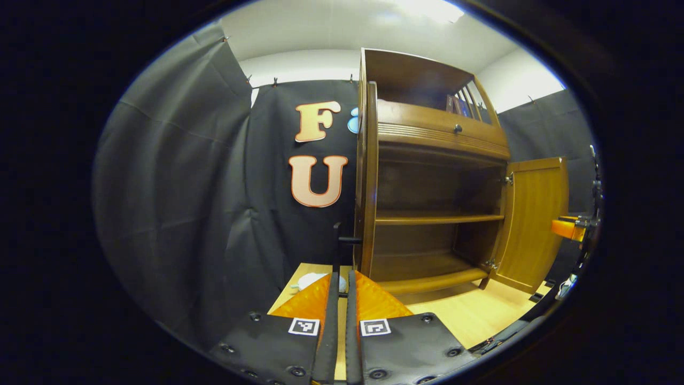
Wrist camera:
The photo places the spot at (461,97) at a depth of 609 millimeters.
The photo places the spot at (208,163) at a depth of 564 millimeters.
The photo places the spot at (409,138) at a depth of 400 millimeters.
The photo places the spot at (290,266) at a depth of 962 millimeters.
